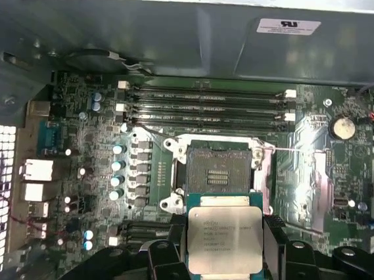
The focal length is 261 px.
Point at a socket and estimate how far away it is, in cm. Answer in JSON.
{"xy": [218, 172], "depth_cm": 23.7}
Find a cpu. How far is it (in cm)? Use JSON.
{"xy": [225, 237], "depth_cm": 14.4}
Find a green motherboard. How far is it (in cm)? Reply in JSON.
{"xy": [99, 128], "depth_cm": 24.4}
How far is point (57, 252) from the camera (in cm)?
23.6
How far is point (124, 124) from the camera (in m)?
0.235
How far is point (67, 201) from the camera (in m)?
0.228
